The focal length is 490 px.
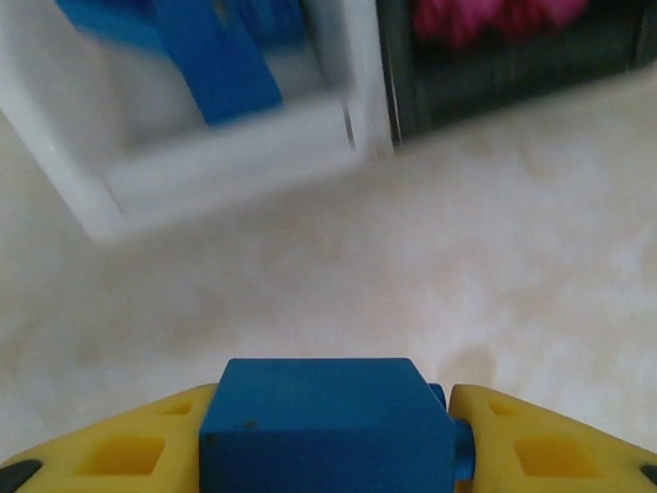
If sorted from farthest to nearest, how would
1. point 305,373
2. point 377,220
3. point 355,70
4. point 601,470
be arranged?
point 377,220 > point 355,70 > point 305,373 > point 601,470

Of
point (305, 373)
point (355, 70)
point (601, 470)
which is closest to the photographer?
point (601, 470)

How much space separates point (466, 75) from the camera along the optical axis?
0.18 meters

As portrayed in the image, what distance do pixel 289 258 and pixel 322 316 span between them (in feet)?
0.09

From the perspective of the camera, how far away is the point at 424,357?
0.20 metres

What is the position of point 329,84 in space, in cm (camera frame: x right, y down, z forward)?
(0.1, -7.3, 21.6)

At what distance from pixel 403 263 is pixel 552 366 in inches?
2.98

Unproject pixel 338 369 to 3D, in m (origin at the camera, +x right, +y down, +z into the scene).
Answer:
(0.002, 0.022, 0.089)

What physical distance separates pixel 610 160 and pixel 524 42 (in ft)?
0.26

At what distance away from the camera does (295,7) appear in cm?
21.3

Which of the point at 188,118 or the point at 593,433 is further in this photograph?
the point at 188,118

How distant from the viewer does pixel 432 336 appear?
0.671ft

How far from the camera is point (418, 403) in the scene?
77 mm

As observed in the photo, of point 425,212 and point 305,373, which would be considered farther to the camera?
point 425,212

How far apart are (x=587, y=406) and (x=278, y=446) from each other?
0.18m

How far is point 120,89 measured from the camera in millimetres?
224

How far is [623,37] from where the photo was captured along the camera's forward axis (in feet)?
0.62

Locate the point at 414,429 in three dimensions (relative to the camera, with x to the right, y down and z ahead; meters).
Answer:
(0.012, 0.026, 0.069)

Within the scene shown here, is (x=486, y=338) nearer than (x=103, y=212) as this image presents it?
No

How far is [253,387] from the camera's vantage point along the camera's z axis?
0.271 feet

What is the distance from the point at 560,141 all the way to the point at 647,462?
18.9 centimetres

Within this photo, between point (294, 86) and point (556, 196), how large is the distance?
0.429 ft

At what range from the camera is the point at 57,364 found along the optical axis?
20.1 cm
